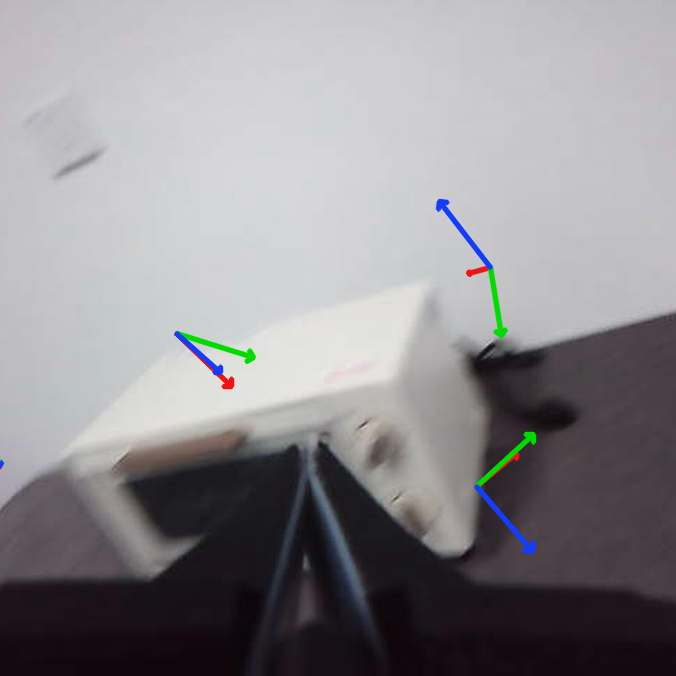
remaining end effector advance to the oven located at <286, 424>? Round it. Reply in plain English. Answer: Estimated 35 centimetres.
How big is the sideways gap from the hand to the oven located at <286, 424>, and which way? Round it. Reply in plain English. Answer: My estimate is 2 centimetres left.
